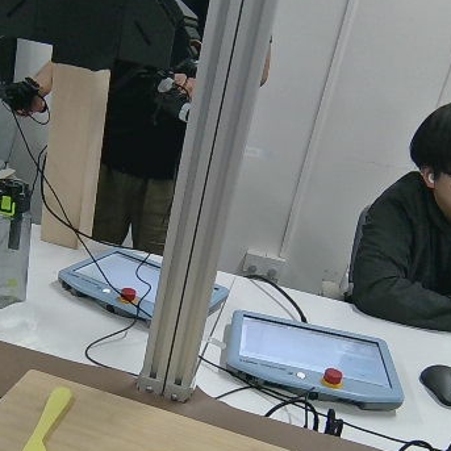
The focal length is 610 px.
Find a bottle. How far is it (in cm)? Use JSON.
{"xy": [11, 203], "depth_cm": 100.3}
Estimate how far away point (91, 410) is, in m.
0.69
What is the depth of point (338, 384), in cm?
99.1
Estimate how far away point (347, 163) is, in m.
2.45
